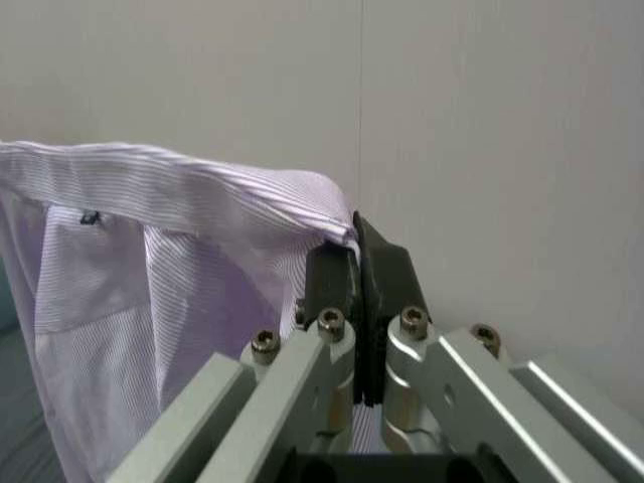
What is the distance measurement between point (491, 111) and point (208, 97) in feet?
2.216

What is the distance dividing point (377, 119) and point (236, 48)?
366 mm

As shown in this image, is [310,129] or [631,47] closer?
[631,47]

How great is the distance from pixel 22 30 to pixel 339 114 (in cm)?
104.4

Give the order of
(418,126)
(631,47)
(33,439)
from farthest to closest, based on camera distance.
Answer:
(33,439)
(418,126)
(631,47)

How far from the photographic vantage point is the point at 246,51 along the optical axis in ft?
2.381

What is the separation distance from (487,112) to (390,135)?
162 mm

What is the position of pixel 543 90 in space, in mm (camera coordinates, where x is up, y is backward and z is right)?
(156, -434, 306)

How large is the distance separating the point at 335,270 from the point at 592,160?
1.592ft

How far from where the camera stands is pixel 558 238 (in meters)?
0.484

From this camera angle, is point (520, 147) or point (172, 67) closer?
point (520, 147)

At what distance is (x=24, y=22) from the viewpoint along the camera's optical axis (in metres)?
0.982

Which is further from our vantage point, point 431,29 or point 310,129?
point 310,129

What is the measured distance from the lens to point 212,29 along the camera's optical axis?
2.498 ft

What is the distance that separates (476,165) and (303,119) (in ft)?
1.158

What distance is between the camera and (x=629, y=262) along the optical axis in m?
0.442

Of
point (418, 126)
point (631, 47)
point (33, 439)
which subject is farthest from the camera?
point (33, 439)

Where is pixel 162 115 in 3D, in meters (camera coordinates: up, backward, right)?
(0.301, -1.012, -0.485)

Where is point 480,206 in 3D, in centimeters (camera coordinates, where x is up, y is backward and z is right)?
(4.6, -53.8, 27.1)

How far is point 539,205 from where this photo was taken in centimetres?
48.4

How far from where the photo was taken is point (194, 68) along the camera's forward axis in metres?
0.849

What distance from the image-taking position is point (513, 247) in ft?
1.731

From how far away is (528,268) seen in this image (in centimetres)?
52.4
